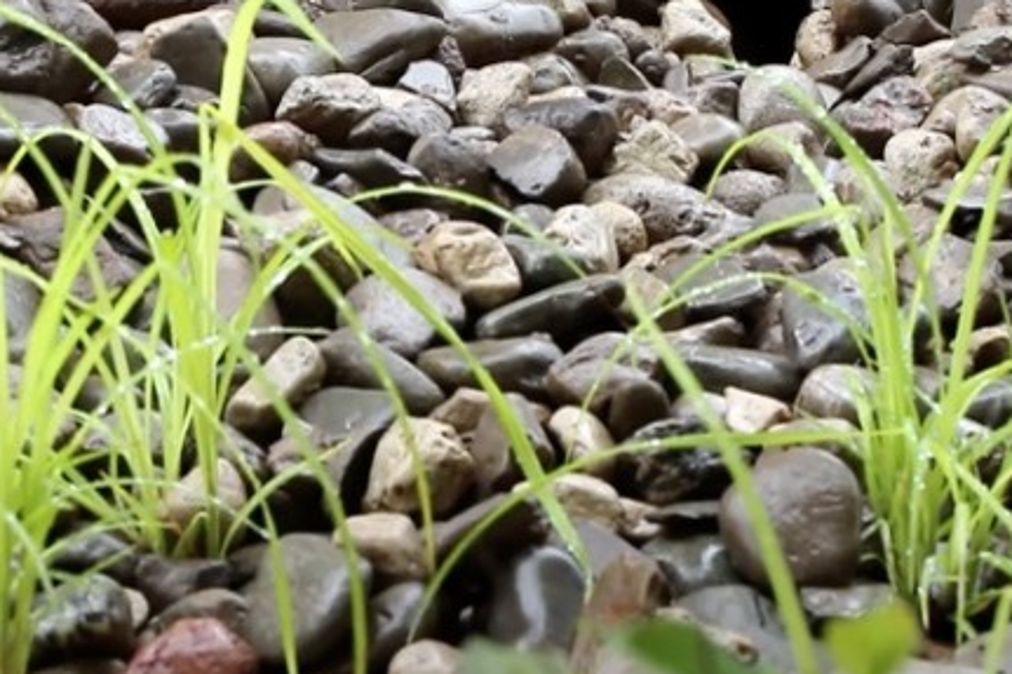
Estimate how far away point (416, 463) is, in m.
2.15
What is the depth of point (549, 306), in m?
2.58
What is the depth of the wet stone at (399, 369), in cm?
241.2
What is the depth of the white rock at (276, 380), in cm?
238.3
